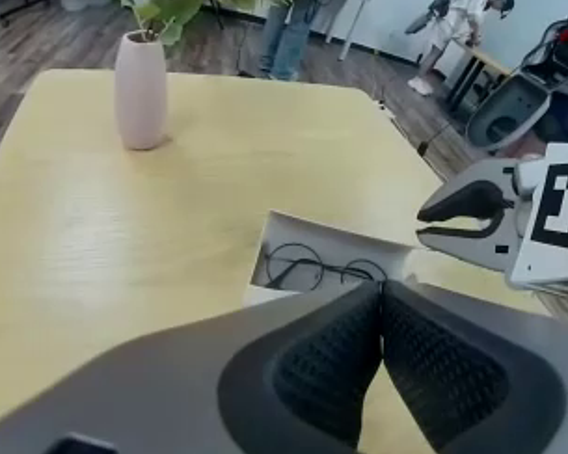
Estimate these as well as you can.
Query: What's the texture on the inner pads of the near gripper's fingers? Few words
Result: small raised bumps or dimples in a grid
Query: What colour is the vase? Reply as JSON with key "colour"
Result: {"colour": "pink"}
Query: How far are point (371, 13) and the spot located at (274, 231) from each other? (in m)
Result: Somewhere around 3.66 meters.
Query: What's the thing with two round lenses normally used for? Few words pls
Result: helping someone see better
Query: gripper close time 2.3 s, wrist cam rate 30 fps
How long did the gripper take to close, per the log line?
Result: The gripper took 2.3 s to close.
Query: Who's closer to the camera, point (231, 43) or the spot located at (274, 231)?
Result: That's the spot located at (274, 231).
